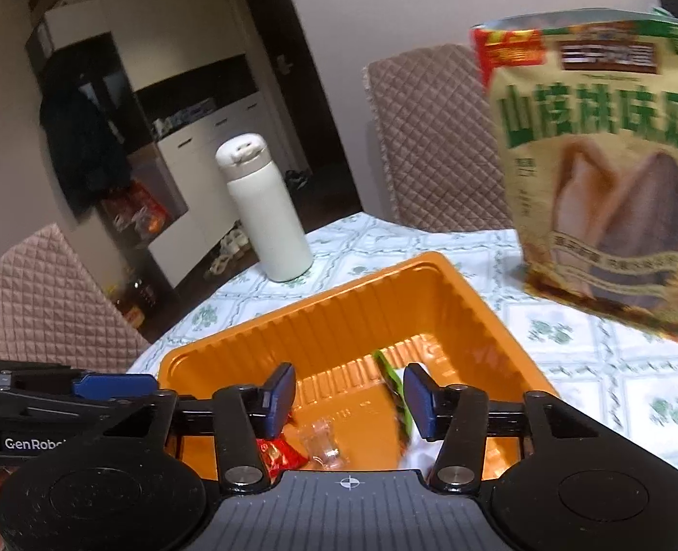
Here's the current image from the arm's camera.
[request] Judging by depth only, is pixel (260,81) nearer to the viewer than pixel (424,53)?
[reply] No
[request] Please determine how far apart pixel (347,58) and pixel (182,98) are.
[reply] About 1588 millimetres
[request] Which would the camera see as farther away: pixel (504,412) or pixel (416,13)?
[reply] Pixel (416,13)
